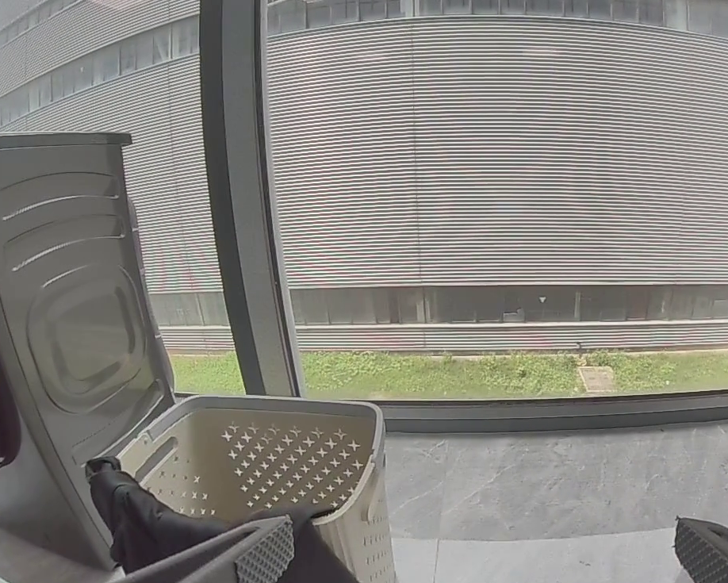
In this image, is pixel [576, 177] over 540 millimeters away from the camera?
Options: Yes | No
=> Yes
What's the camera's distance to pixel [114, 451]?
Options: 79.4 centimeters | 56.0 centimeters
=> 79.4 centimeters
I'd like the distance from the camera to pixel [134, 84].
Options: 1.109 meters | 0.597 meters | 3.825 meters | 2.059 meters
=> 1.109 meters
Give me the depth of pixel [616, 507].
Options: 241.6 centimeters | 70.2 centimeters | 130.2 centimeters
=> 70.2 centimeters
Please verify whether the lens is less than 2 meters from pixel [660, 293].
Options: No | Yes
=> Yes
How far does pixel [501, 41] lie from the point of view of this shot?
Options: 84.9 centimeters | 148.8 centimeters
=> 84.9 centimeters
